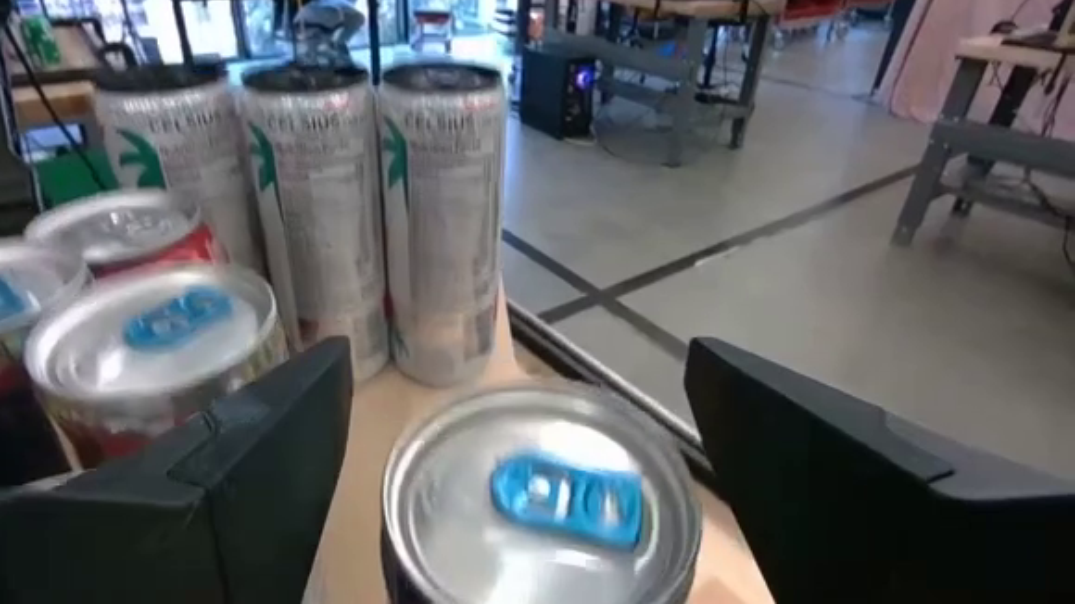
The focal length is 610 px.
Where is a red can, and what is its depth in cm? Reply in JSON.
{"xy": [130, 226], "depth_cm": 20.9}
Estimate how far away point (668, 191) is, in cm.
295.5
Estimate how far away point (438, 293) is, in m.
0.286
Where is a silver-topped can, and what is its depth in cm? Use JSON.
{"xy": [532, 477], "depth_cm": 12.2}
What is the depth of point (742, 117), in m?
3.463
